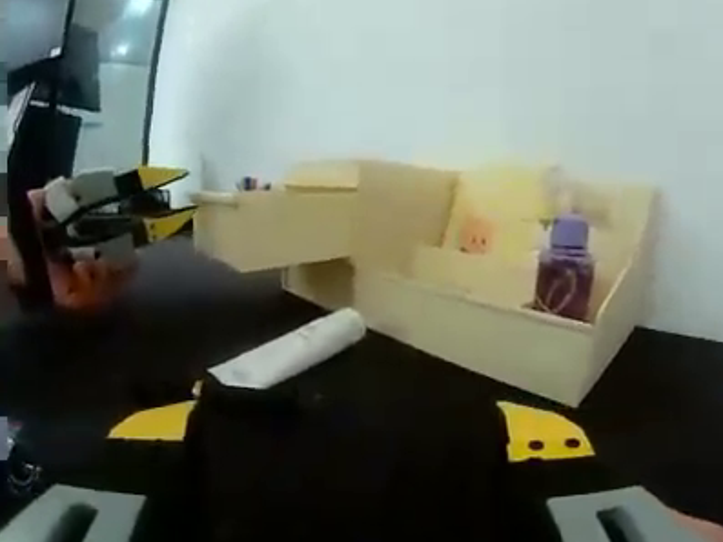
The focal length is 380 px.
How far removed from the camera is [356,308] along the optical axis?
0.352 m

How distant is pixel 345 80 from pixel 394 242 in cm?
44.1

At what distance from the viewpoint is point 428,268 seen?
0.360m

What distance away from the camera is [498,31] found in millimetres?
408

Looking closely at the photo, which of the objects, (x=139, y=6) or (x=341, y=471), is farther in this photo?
(x=139, y=6)

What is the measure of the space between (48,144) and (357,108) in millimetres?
1020

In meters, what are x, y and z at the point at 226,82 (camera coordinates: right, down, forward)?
(-0.446, -0.613, 1.104)

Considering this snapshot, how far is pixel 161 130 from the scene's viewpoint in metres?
1.956

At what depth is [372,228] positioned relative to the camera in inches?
13.50

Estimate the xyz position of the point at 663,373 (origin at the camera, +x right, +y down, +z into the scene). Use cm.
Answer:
(23.1, 8.6, 22.1)

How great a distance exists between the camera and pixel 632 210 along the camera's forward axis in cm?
30.4

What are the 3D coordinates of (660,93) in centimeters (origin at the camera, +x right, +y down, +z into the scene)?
(31.1, -17.1, 27.6)

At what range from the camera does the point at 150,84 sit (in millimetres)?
2161

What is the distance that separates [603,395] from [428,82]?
47.2 centimetres

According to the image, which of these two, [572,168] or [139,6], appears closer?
[572,168]

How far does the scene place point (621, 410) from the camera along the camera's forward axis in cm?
18.6

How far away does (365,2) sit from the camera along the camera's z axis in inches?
22.97

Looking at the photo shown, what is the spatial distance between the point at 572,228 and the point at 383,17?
537mm

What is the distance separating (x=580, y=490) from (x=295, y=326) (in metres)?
0.290

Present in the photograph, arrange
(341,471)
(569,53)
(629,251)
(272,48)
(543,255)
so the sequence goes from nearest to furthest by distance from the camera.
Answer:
(341,471) → (543,255) → (629,251) → (569,53) → (272,48)

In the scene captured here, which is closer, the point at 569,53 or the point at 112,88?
the point at 569,53

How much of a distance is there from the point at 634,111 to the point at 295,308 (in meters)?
0.412

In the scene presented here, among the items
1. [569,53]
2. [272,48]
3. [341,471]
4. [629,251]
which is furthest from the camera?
[272,48]
